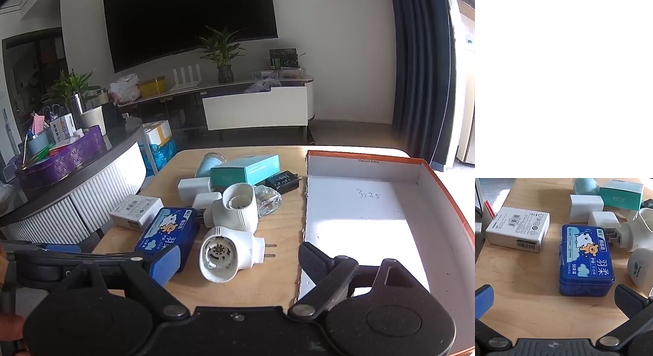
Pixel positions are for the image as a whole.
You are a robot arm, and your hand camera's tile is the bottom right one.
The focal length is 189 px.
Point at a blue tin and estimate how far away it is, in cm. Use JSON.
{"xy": [586, 260], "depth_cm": 20.4}
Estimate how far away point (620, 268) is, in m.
0.238
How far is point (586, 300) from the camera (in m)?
0.205
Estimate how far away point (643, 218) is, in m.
0.239
